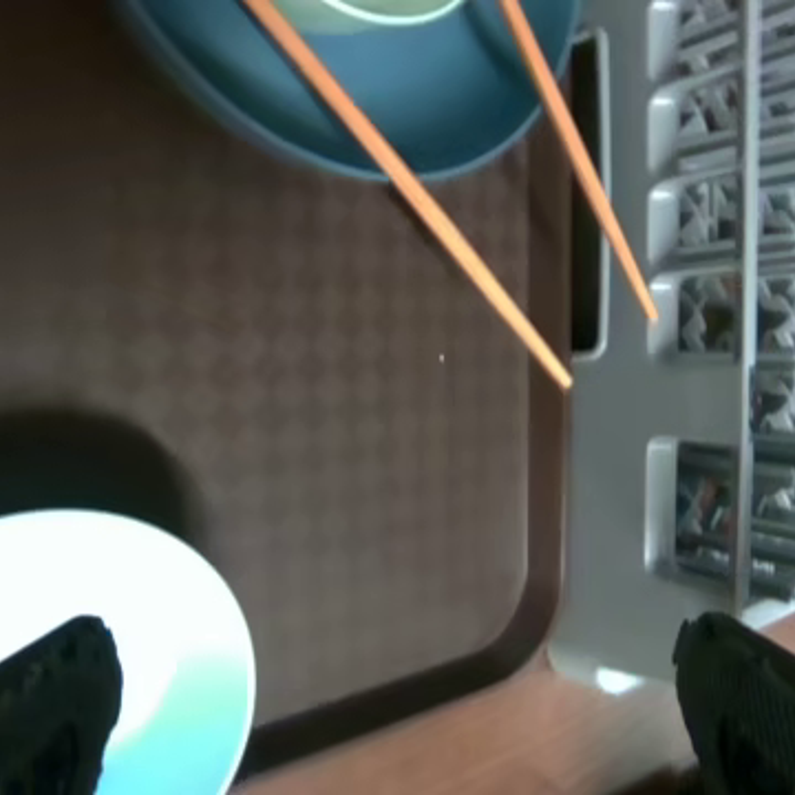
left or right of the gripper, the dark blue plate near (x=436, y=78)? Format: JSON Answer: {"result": "right"}
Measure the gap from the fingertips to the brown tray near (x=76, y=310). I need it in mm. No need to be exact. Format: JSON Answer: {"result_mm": 181}
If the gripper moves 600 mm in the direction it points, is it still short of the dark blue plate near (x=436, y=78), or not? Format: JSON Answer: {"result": false}
